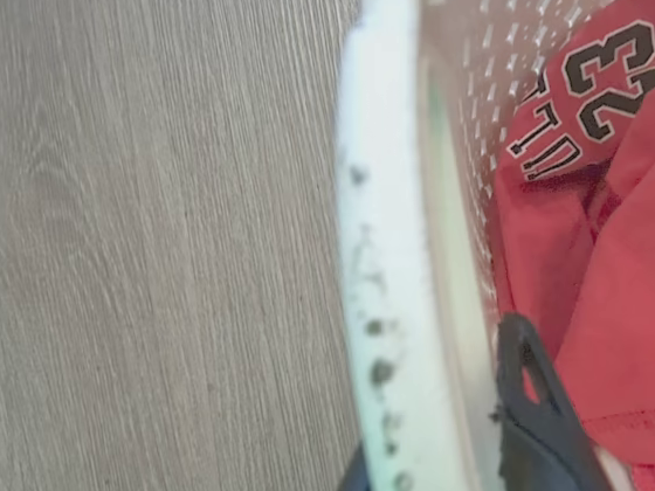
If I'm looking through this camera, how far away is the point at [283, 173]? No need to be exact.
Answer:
39 centimetres.
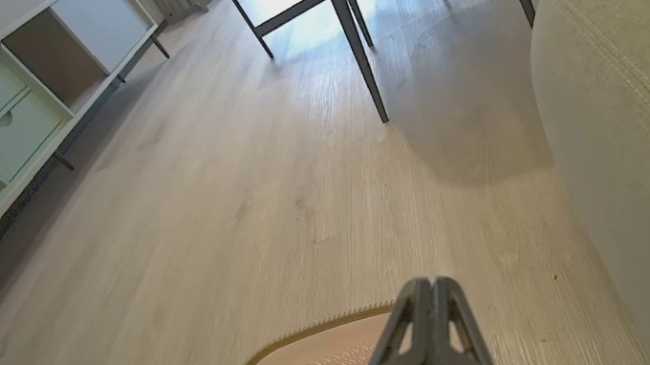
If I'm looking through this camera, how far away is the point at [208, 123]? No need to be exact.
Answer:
176 centimetres.
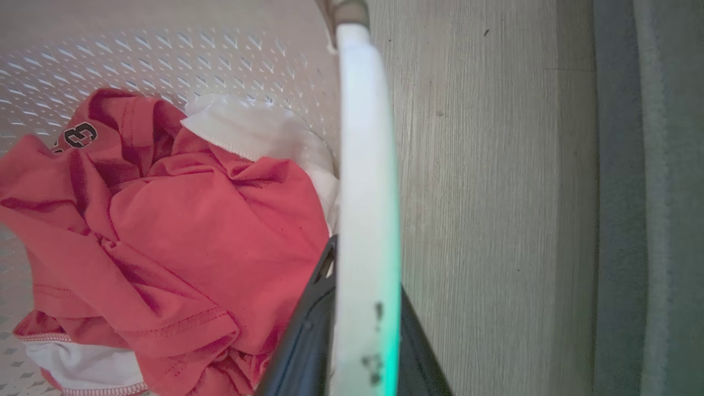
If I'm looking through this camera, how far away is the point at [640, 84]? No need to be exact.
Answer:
14 centimetres.
